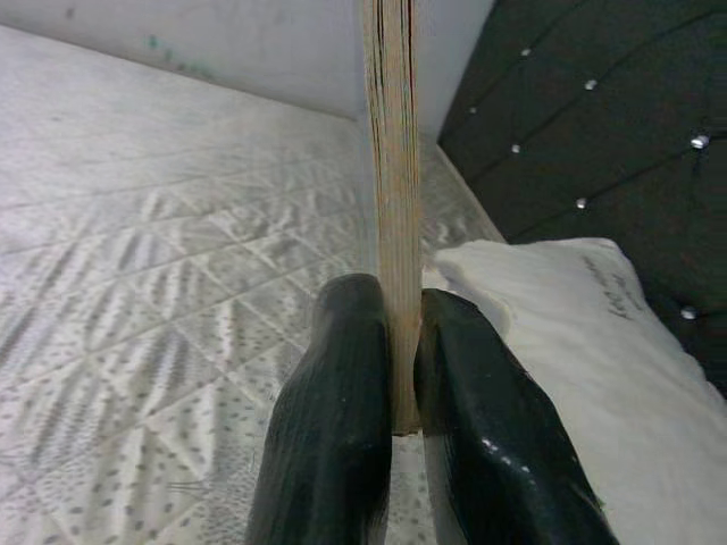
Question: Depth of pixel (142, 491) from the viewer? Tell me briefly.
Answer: Its depth is about 38.6 cm.

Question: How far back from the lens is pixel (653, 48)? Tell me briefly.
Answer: Approximately 73.3 cm.

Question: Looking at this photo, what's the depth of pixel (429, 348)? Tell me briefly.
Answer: I'd say 7.7 cm.

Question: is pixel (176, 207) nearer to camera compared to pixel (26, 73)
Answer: yes

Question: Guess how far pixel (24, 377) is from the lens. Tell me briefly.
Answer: The camera is 43.0 cm from pixel (24, 377).

